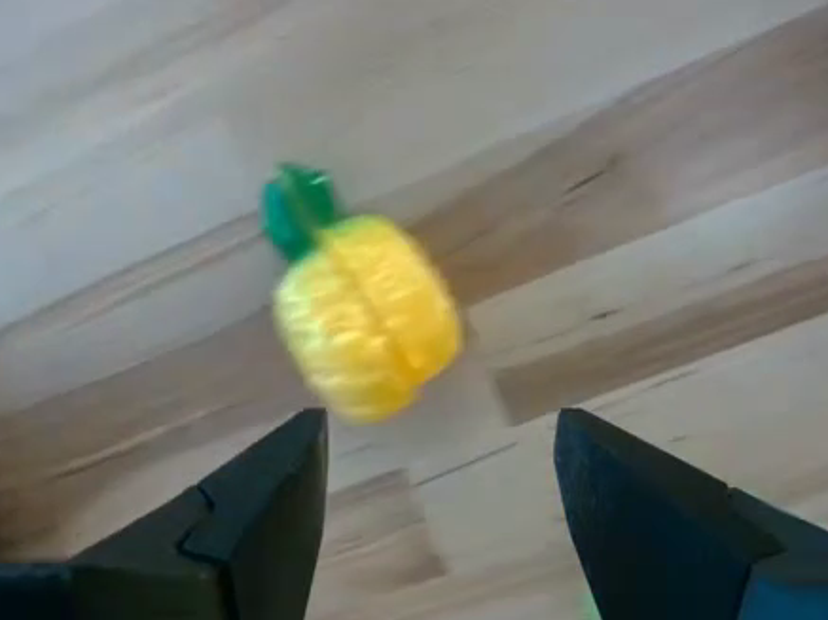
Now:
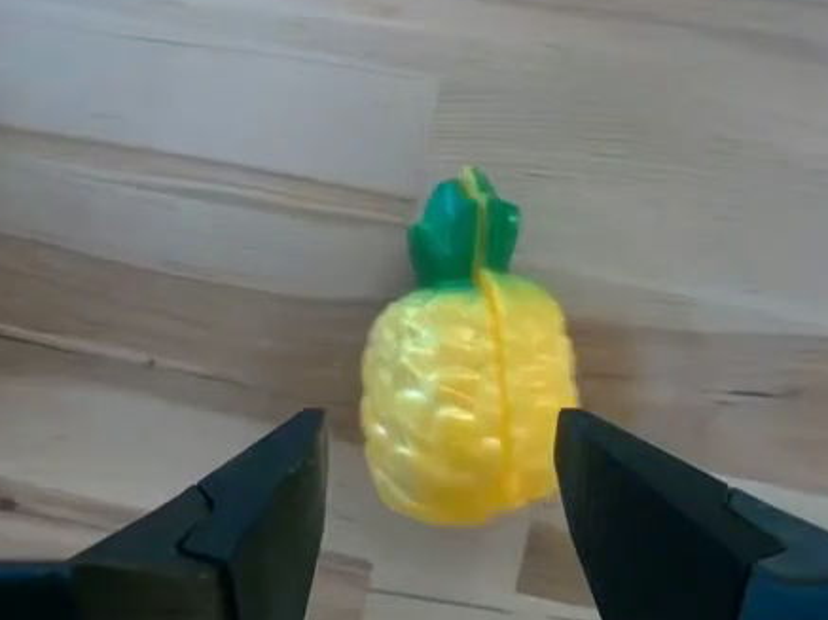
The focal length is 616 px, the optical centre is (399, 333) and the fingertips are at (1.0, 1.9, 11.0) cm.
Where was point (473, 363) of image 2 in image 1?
[337, 299]
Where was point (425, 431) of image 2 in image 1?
[336, 361]
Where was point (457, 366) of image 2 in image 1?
[329, 307]
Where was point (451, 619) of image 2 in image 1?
[479, 472]
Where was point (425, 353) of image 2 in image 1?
[304, 312]
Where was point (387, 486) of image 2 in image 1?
[346, 409]
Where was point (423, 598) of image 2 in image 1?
[451, 471]
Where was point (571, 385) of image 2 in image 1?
[422, 268]
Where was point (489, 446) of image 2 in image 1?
[378, 344]
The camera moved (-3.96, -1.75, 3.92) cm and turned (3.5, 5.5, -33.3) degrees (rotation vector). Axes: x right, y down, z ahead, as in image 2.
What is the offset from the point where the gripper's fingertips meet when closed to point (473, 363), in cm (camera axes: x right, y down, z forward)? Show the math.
In image 1: (337, 299)
Lens distortion: small
With the camera's turn undone = (337, 299) rotated by (-3.5, -5.5, 33.3) degrees = (299, 289)
Disparity in x = 299 - 473 = -174 px
Pixels from centre = 299 - 399 = -100 px
Depth = (focal length * move right - pixels from centre * move ahead) / disparity = (616 * (-3.96) - (-100) * 3.92) / (-174) = (-2439.36 - (-392)) / (-174) = -2047.36 / (-174) = 11.8 cm
Right of the camera = (x - centre x) * depth / focal length = (473 - 399) * 11.8 / 616 = 1.4 cm
Down from the camera = (y - centre y) * depth / focal length = (363 - 333) * 11.8 / 616 = 0.6 cm
Offset = (right, down, depth) - fingertips = (1.4, 0.6, 11.8) - (1.0, 1.9, 11.0) = (0.4, -1.3, 0.8) cm
If I closed now, would that point be between the fingertips? maybe
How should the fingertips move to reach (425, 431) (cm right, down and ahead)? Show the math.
In image 1: (336, 361)
Lens distortion: small
With the camera's turn undone = (336, 361) rotated by (-3.5, -5.5, 33.3) degrees = (263, 341)
Disparity in x = 263 - 425 = -162 px
Pixels from centre = 263 - 399 = -136 px
Depth = (focal length * move right - pixels from centre * move ahead) / disparity = (616 * (-3.96) - (-136) * 3.92) / (-162) = (-2439.36 - (-533.12)) / (-162) = -1906.24 / (-162) = 11.8 cm
Right of the camera = (x - centre x) * depth / focal length = (425 - 399) * 11.8 / 616 = 0.5 cm
Down from the camera = (y - centre y) * depth / focal length = (431 - 333) * 11.8 / 616 = 1.9 cm
Offset = (right, down, depth) - fingertips = (0.5, 1.9, 11.8) - (1.0, 1.9, 11.0) = (-0.5, 0.0, 0.8) cm
If I closed now, would that point be between the fingertips? maybe
